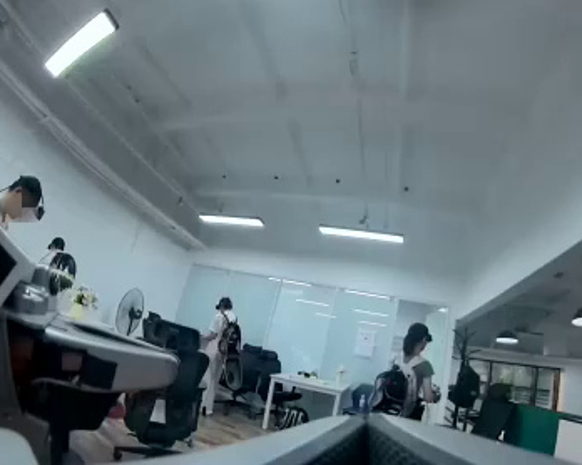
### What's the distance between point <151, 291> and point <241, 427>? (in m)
3.10m

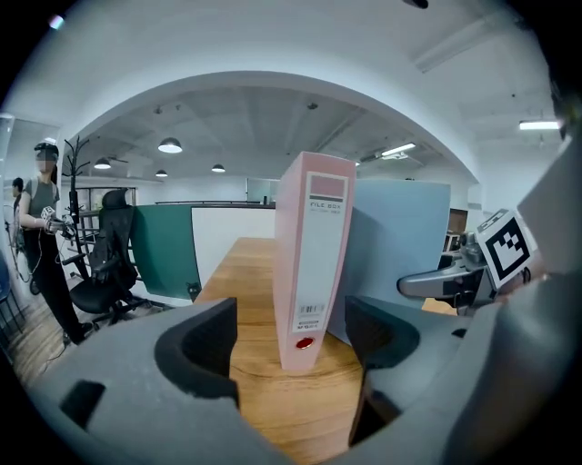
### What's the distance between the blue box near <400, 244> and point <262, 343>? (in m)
0.30m

